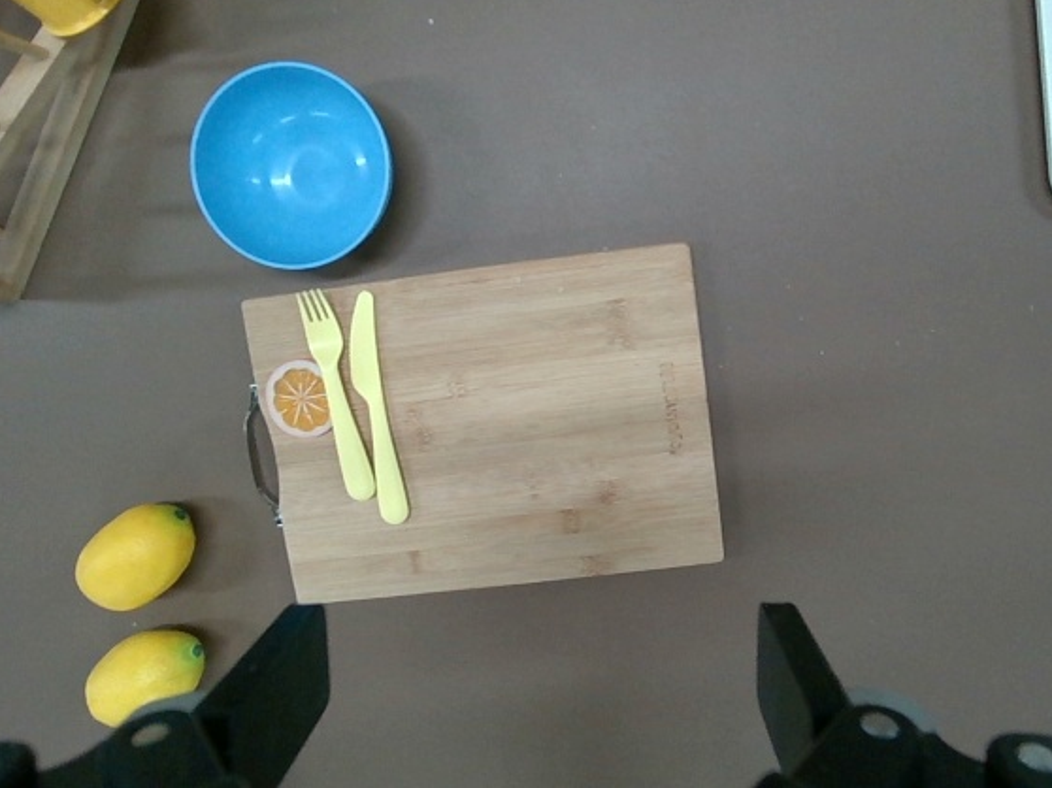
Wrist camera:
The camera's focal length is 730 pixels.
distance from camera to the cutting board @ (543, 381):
20.8 in.
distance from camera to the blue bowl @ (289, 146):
20.2 in.
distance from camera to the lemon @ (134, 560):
20.4 in.
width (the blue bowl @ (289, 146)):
5.2 in.
